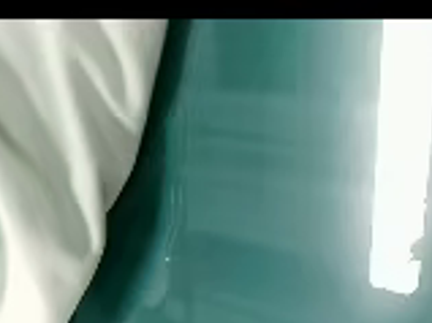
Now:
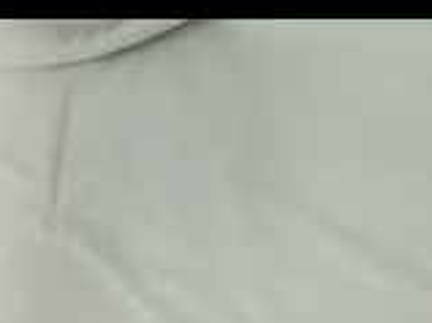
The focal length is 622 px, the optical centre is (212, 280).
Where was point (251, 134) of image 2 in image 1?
out of view
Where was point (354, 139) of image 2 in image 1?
out of view
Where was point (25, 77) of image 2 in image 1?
out of view
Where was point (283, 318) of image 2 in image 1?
[357, 130]
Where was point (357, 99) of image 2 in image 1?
out of view
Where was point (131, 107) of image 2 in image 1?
out of view
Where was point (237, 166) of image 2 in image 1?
out of view
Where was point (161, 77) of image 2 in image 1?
out of view
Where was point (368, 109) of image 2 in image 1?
out of view
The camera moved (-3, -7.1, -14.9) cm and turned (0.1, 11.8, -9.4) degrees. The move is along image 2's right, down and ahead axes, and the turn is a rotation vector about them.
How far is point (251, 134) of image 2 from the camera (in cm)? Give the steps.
Same point in image 1: out of view, so can't triangulate
Depth ~ 36.0 cm
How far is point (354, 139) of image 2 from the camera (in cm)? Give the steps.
Same point in image 1: out of view, so can't triangulate
Depth ~ 33.3 cm
